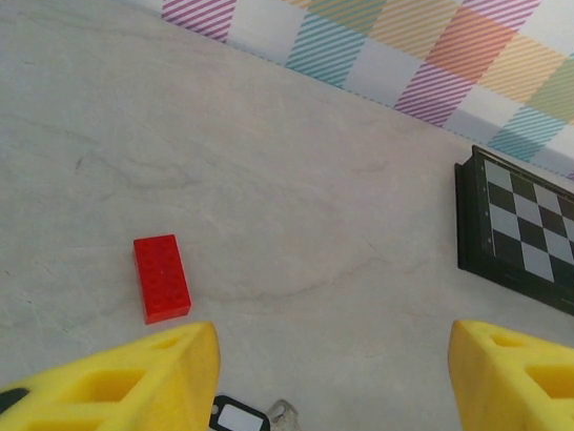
**Question:** In image coordinates, must the black key move up or down to reach the red block at (161,276)?
**Answer:** up

**Question:** Assess: does a 30cm forward motion of the gripper leave the fingertips short of the red block at (161,276)?
**Answer:** no

**Question:** Suppose the gripper slides to the right. Is it moving toward the red block at (161,276)?
**Answer:** no

**Question:** In this photo, is the gripper on the right or the left side of the black key?
**Answer:** right

